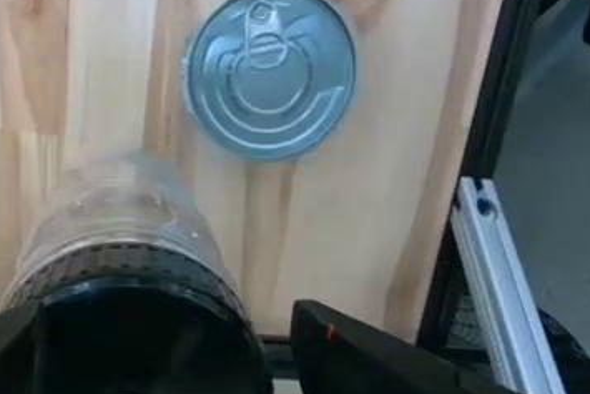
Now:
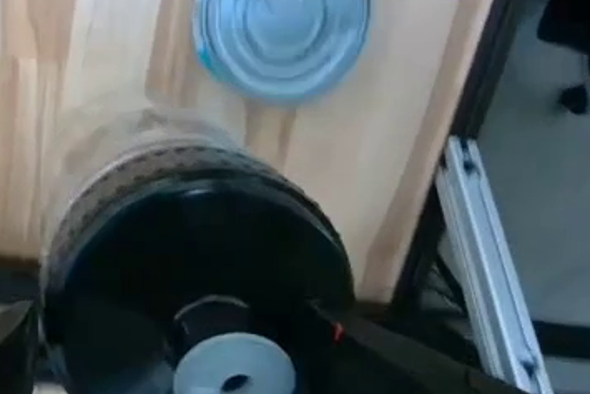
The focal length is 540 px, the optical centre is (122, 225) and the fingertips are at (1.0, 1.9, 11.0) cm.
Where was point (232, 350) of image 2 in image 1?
out of view
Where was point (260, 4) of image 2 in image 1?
[242, 66]
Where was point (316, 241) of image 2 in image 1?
[233, 346]
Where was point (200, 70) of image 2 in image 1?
[193, 130]
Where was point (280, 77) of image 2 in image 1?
[270, 135]
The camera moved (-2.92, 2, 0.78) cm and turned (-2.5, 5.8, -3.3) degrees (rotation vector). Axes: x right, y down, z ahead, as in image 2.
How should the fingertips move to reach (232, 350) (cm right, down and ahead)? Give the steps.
Match in image 1: out of view, so can't triangulate
Estimated depth ≈ 9.7 cm
Right of the camera = (x − centre x) × depth / focal length = (232 − 122) × 9.7 / 540 = 2.0 cm
Down from the camera = (y − centre y) × depth / focal length = (350 − 225) × 9.7 / 540 = 2.2 cm
From the fingertips = (right, down, depth) − fingertips = (2.0, 2.2, 9.7) − (1.0, 1.9, 11.0) = (1.0, 0.3, -1.3) cm
Would the fingertips close on that exact spot? yes
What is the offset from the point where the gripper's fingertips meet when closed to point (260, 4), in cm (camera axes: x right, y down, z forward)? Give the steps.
Match in image 1: (242, 66)
Lens distortion: small
Corrected for the turn = (242, 66) rotated by (2.5, -5.8, 3.3) degrees = (196, 49)
Parallax in x = 196 − 260 = -64 px
Pixels from centre = 196 − 122 = 74 px
Depth = (focal length × move right − pixels from centre × move ahead) / parallax = (540 × (-2.92) − 74 × 0.78) / (-64) = (-1576.8 − 57.72) / (-64) = -1634.52 / (-64) = 25.5 cm
Right of the camera = (x − centre x) × depth / focal length = (260 − 122) × 25.5 / 540 = 6.5 cm
Down from the camera = (y − centre y) × depth / focal length = (4 − 225) × 25.5 / 540 = -10.4 cm
From the fingertips = (right, down, depth) − fingertips = (6.5, -10.4, 25.5) − (1.0, 1.9, 11.0) = (5.5, -12.3, 14.5) cm
Would the fingertips close on that exact spot? no
